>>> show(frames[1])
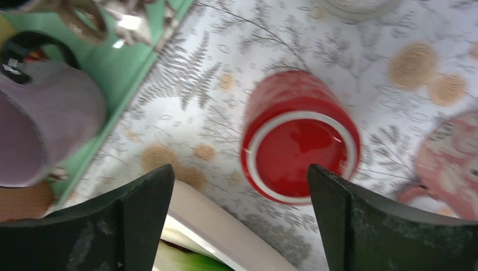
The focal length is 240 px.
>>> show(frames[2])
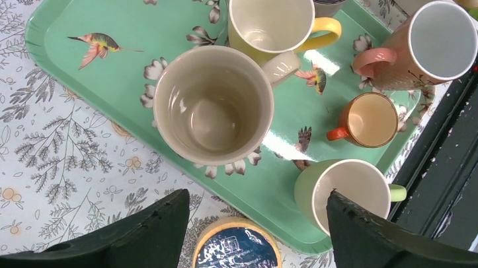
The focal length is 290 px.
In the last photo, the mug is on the right.
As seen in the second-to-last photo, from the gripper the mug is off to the left.
